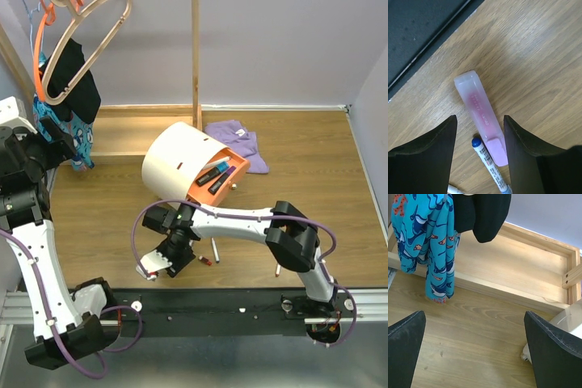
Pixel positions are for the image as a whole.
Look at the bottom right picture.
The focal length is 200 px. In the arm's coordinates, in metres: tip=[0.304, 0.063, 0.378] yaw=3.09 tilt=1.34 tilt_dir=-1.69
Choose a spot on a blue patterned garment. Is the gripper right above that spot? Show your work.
Blue patterned garment: pixel (428, 232)
Going straight down, the gripper lands at: (438, 363)
Error right in the image ~ -0.046 m
Error up in the image ~ 0.131 m
Image right, in the arm's axes = (cos(yaw), sin(yaw)) = (cos(3.09), sin(3.09)) = (-0.999, 0.052)
Image up, in the arm's axes = (-sin(yaw), cos(yaw)) = (-0.052, -0.999)
Move = error right * image right + error up * image up = -0.046 * (-0.999, 0.052) + 0.131 * (-0.052, -0.999) = (0.039, -0.133) m
Goal = tip + move = (0.304, 0.063) + (0.039, -0.133) = (0.343, -0.070) m
Distance to move = sqrt(0.039**2 + (-0.133)**2) = 0.139 m
Lined up (within 0.02 m)? 0.139 >= 0.02, so no
